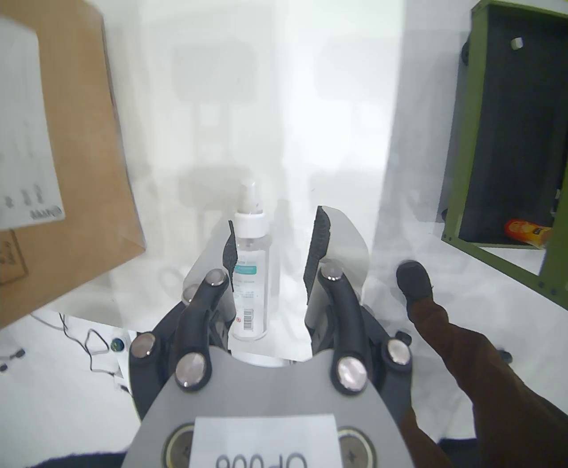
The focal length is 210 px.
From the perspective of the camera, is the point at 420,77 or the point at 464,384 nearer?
the point at 464,384

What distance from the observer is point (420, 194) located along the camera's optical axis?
71.7cm

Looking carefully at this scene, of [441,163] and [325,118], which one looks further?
[441,163]

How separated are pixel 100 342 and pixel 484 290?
1.896 metres

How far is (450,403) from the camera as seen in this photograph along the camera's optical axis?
0.893m

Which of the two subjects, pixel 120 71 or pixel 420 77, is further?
pixel 420 77

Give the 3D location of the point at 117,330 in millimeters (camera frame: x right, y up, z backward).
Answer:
(-466, -310, -616)

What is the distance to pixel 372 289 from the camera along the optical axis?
0.827 meters

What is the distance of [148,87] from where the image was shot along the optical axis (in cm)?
18.4

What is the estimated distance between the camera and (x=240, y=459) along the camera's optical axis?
44 mm

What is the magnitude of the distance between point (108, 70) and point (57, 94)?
6.2cm

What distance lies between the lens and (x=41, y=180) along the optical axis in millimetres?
138

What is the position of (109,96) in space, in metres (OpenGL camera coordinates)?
(-0.155, 0.124, -0.192)

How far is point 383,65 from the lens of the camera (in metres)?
0.150

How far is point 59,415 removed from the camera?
144.3 cm

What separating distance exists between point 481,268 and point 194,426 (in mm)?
1076

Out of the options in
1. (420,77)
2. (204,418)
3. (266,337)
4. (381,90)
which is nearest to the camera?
(204,418)

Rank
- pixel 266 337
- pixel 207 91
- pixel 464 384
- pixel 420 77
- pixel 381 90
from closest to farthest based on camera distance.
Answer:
pixel 381 90 < pixel 207 91 < pixel 266 337 < pixel 464 384 < pixel 420 77

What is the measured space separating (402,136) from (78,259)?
2.773ft

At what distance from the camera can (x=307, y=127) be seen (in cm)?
17.1

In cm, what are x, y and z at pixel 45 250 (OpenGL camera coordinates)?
(-15.7, -1.6, -13.8)

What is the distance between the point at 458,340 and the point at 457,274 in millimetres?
328

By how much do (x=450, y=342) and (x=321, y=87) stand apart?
29.32 inches
